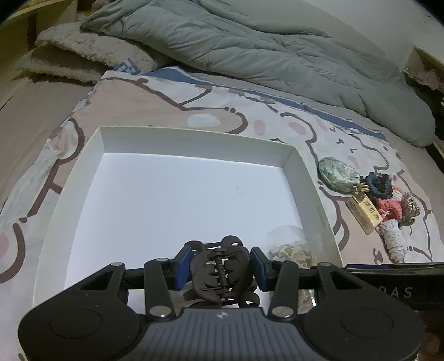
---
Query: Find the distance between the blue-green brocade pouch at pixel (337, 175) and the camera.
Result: I'd say 0.340 m.
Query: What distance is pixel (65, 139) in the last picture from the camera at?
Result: Depth: 0.255 m.
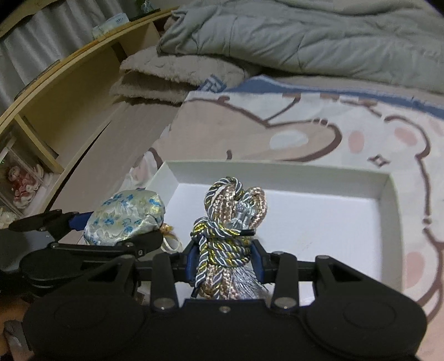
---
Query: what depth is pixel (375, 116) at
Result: 0.280 m or so.
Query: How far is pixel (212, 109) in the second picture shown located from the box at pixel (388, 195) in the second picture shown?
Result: Roughly 0.360 m.
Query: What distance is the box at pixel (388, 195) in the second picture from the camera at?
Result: About 0.178 m from the camera.
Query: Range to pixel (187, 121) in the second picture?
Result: 0.408 m or so.
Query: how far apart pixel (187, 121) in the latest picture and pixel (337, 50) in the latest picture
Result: Around 0.435 m, point to point.
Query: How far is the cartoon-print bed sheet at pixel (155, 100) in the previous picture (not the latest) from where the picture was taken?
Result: Roughly 0.383 m from the viewpoint.
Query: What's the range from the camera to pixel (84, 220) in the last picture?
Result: Pixel (84, 220) in the last picture sits about 0.187 m away.
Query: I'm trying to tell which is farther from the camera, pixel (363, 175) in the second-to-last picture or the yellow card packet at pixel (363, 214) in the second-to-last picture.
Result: Pixel (363, 175) in the second-to-last picture, it's more distant.
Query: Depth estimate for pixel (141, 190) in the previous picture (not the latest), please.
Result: Around 0.261 m.
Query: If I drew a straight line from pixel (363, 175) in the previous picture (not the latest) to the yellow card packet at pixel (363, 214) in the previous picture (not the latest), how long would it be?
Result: About 0.157 m.
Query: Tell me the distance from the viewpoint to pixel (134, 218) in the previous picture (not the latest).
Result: Depth: 0.237 m.
